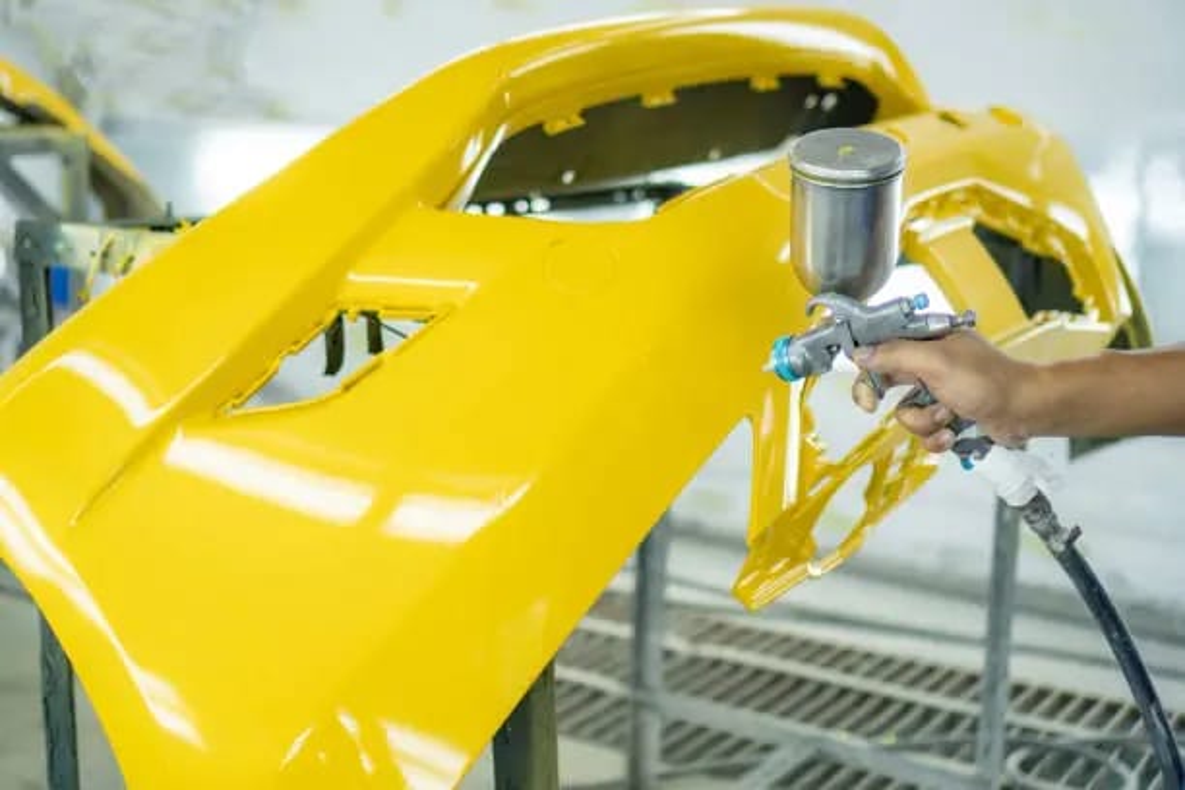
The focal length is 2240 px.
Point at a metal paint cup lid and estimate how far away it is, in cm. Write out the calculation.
Position in the image: (847, 157)
Opposite edges: (790, 155), (905, 157)
Size in the image = sqrt((905 - 790)^2 + (157 - 155)^2) = 115 px
Physical size ≈ 8.0 cm
Distance = focal length * physical size / size in the image = 2240 * 8.0 / 115 = 155.8 cm
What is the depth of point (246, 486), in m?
1.665
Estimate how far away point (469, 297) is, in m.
1.741
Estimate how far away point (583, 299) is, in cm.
171.1
